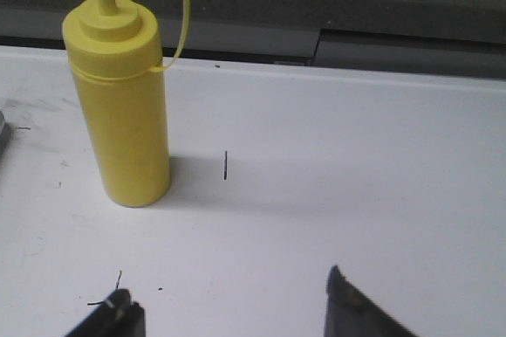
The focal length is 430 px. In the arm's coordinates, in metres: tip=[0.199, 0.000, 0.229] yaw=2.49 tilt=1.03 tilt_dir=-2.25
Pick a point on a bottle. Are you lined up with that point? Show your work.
Bottle: pixel (111, 35)
Going straight down, the gripper lands: below the picture
Offset right in the picture: about -0.069 m
Offset up in the picture: about 0.194 m
Picture right, in the arm's axes = (cos(yaw), sin(yaw)) = (cos(2.49), sin(2.49)) = (-0.795, 0.606)
Picture up, in the arm's axes = (-sin(yaw), cos(yaw)) = (-0.606, -0.795)
Move = offset right * picture right + offset up * picture up = -0.069 * (-0.795, 0.606) + 0.194 * (-0.606, -0.795) = (-0.063, -0.196) m
New position = tip + move = (0.199, 0.000) + (-0.063, -0.196) = (0.136, -0.196) m
Length of the move = sqrt((-0.063)^2 + (-0.196)^2) = 0.206 m
Lined up (within 0.02 m)? 0.206 >= 0.02, so no
